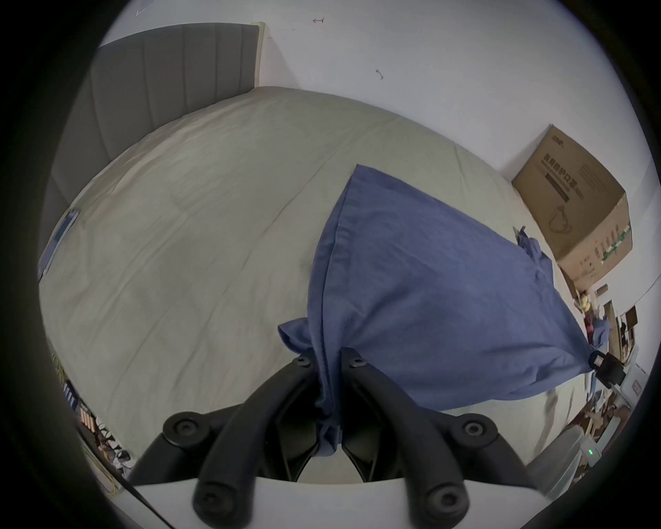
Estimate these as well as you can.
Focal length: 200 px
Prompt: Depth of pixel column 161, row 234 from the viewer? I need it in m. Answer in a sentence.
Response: The picture puts pixel column 161, row 234 at a depth of 0.170 m.

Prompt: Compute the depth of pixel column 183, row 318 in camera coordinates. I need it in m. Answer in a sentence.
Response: In this image, the depth of pixel column 183, row 318 is roughly 0.136 m.

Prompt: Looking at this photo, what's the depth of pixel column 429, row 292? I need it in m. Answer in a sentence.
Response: Along the camera's viewing axis, pixel column 429, row 292 is 0.196 m out.

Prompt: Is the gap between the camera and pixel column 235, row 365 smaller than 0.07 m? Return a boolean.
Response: False

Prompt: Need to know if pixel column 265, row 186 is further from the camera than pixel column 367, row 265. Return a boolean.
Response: True

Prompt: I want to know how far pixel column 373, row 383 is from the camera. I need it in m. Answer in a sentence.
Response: Pixel column 373, row 383 has a depth from the camera of 0.070 m.

